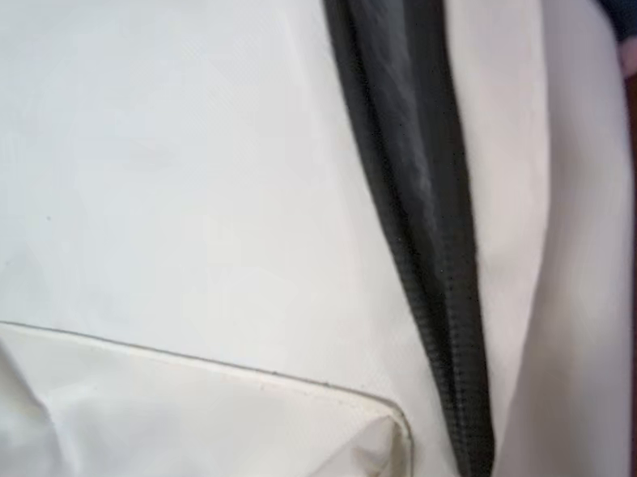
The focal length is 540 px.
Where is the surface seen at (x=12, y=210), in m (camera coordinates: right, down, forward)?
(-0.108, -0.007, 0.227)

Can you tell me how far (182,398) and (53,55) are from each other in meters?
0.10

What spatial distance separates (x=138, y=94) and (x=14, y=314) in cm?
12.0

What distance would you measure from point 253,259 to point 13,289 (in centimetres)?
12.9

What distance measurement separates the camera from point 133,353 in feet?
0.63

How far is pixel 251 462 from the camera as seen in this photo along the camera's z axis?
16.1 centimetres

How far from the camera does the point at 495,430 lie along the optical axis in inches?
3.97

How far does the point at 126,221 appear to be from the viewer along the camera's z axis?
0.18 m

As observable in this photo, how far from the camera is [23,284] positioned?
232mm

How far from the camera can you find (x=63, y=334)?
0.22 m

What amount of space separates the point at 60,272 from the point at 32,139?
0.04m

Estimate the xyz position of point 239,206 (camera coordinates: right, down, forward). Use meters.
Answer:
(-0.019, -0.007, 0.155)

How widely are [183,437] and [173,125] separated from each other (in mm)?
88

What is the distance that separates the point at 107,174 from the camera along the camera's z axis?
18.4 centimetres

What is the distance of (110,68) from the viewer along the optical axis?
0.567 ft

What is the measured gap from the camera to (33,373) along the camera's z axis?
0.748 feet

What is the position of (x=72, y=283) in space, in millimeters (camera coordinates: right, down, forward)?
(-83, 16, 208)
